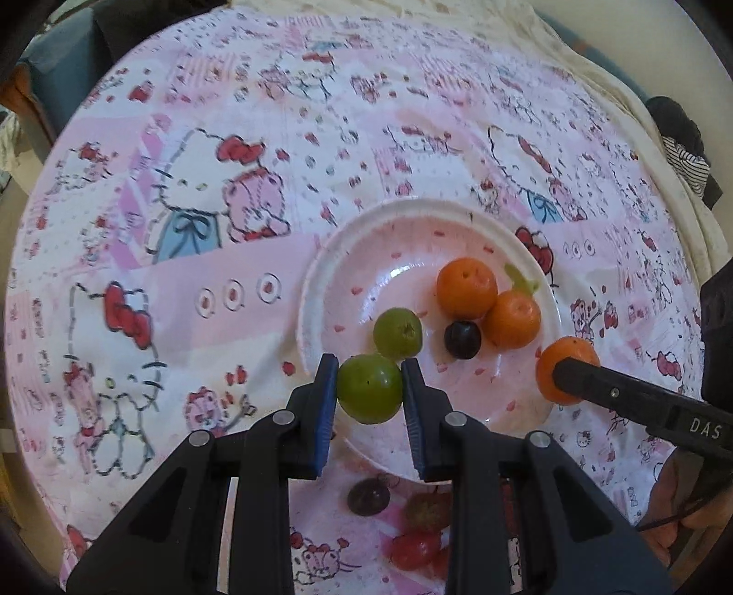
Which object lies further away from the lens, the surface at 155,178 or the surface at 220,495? surface at 155,178
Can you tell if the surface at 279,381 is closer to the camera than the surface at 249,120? Yes
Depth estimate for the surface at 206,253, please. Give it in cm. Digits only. 16.0
